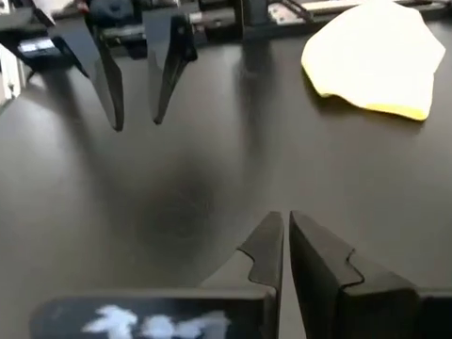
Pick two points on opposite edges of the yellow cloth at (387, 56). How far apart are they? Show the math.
Physical size ≈ 16.4 cm
Opposite edges: (311, 37), (436, 69)
Size in the image = √((436 − 311)² + (69 − 37)²) = 129 px
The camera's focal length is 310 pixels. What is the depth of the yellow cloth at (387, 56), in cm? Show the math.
Distance from the camera = focal length × physical size ÷ size in the image = 310 × 16.4 ÷ 129 = 39.4 cm
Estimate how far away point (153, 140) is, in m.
0.325
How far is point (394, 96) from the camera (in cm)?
33.7
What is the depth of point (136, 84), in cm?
42.3
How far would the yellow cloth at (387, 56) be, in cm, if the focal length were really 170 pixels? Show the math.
Distance from the camera = focal length × physical size ÷ size in the image = 170 × 16.4 ÷ 129 = 21.6 cm
